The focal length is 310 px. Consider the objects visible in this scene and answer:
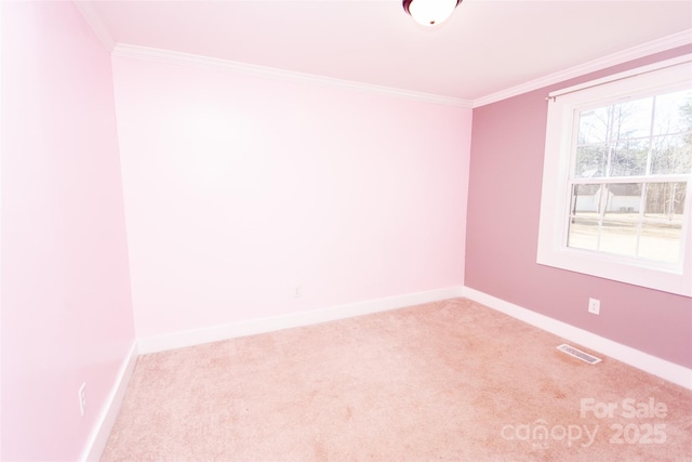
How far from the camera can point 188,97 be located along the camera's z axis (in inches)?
98.7

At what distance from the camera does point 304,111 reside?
2912 millimetres

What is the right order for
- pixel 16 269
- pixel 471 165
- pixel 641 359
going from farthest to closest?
pixel 471 165 → pixel 641 359 → pixel 16 269

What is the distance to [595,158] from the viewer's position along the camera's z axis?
2721 millimetres

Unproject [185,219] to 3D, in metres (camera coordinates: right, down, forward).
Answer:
(-1.34, -0.10, 2.60)

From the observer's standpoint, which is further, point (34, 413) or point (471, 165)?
point (471, 165)

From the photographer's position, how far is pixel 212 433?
5.70ft

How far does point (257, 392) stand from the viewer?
6.86 ft

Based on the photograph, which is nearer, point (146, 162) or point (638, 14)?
point (638, 14)

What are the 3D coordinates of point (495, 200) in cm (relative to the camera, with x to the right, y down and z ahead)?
(168, -34, 352)

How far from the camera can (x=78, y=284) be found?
5.00 feet

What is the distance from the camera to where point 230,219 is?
2748 mm

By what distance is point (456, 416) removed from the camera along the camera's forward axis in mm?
1872

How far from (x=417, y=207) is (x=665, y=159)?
2.02 m

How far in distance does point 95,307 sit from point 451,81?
10.8 feet

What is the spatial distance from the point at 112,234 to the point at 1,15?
139cm

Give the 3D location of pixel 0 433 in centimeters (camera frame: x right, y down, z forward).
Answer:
(-101, 59, 91)

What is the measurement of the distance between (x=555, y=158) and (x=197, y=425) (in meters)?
3.48

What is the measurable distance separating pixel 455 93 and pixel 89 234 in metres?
3.43

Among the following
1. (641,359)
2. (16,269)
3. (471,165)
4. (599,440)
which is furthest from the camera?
(471,165)

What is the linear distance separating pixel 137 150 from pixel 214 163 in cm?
55

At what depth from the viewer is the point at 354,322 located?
3203mm

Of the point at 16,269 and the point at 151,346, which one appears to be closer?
the point at 16,269
